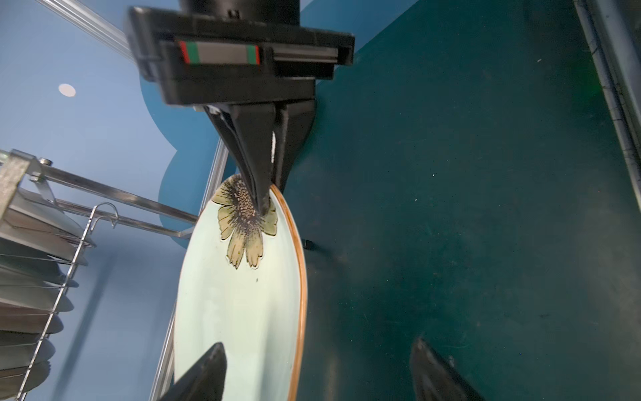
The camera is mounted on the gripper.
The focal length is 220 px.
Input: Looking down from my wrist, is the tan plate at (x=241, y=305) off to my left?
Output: Yep.
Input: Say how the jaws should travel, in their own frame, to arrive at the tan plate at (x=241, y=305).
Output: Left by 5.5 centimeters / down by 4.1 centimeters / forward by 6.4 centimeters.
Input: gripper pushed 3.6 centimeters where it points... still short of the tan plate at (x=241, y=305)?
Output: Yep.
